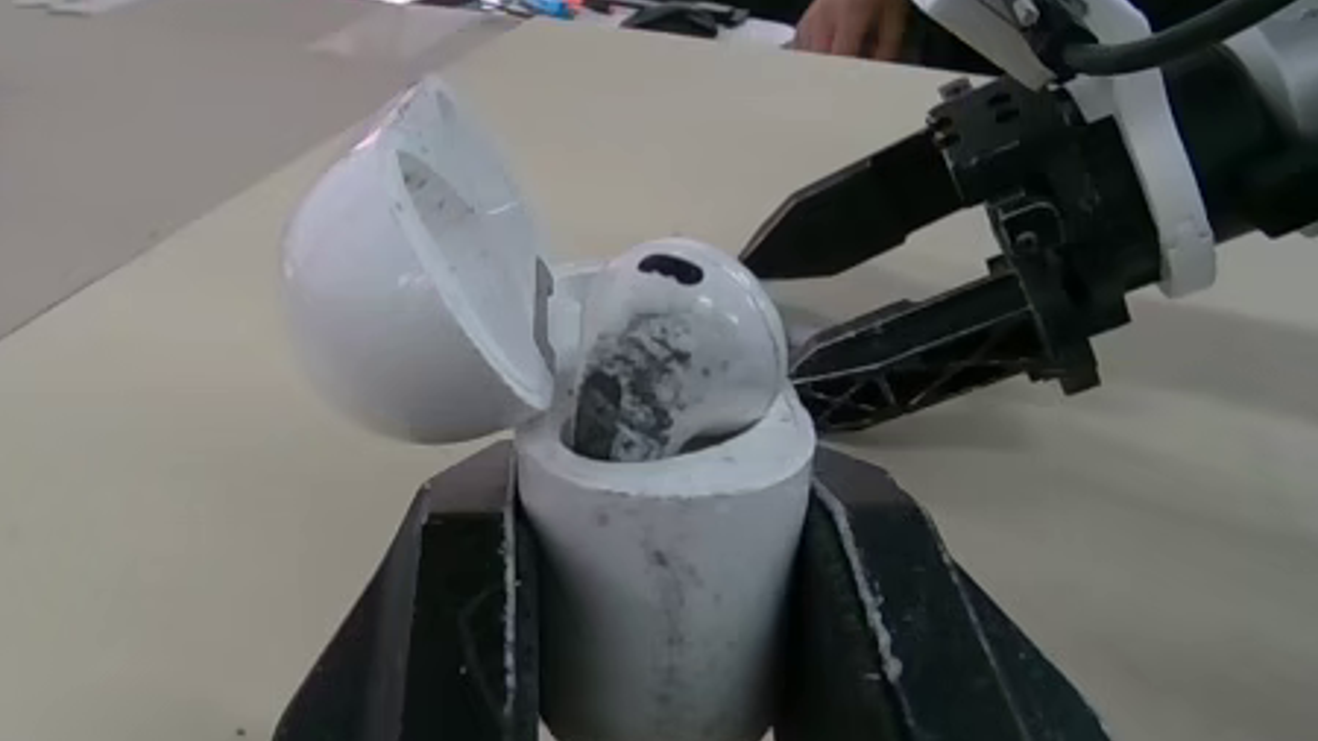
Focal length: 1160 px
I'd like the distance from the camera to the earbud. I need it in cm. 8 centimetres
